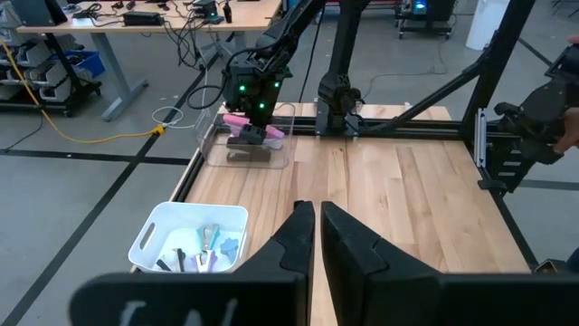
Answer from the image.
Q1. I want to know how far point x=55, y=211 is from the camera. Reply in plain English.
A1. Somewhere near 1.84m.

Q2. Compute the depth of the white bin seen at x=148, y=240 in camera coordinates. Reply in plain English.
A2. 0.57m, roughly.

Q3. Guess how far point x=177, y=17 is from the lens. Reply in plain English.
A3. Roughly 2.12m from the viewpoint.

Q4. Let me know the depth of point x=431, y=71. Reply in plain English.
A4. About 2.99m from the camera.

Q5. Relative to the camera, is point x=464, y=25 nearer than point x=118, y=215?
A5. no

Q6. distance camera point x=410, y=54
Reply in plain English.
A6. It's roughly 3.33m from the lens.

